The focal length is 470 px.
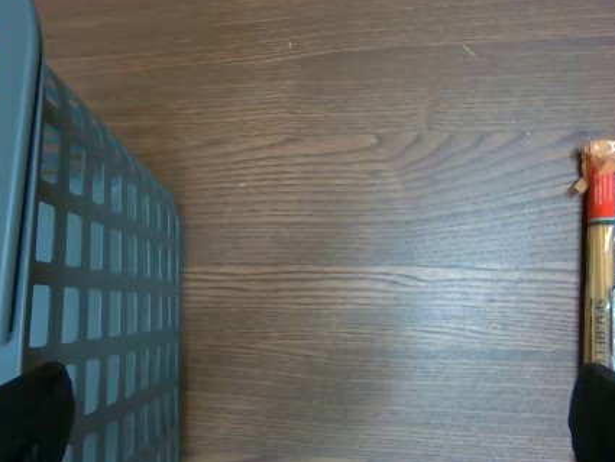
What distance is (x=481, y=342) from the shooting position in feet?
1.310

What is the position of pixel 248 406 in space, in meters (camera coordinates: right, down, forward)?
(-0.052, 0.155, 0.419)

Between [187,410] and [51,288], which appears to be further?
[187,410]

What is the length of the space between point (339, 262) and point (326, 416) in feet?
0.437

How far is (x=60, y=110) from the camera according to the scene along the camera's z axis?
0.752 feet

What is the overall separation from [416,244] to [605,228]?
0.153 m

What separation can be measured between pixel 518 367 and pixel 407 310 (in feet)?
0.336

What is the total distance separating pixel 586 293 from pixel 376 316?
0.175m

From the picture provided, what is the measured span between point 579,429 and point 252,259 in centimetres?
36.5

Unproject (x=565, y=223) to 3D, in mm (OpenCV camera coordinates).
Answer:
(225, -6, 405)

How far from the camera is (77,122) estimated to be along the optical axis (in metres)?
0.247

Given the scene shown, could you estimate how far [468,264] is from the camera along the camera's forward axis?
0.411 m

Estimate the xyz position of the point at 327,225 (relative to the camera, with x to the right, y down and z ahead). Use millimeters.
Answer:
(19, -5, 434)

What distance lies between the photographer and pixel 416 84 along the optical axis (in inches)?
17.47

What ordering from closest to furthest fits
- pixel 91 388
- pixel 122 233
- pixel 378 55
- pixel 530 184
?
pixel 91 388
pixel 122 233
pixel 530 184
pixel 378 55

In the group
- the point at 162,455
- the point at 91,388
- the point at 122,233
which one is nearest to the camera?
the point at 91,388

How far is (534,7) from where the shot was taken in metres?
0.440

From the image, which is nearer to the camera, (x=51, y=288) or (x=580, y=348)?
(x=51, y=288)

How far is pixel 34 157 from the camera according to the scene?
172 mm

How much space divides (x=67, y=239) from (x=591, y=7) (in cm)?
48.5

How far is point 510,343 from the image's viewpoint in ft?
1.299

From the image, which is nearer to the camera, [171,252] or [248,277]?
[171,252]

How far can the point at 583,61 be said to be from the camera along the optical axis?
426 millimetres
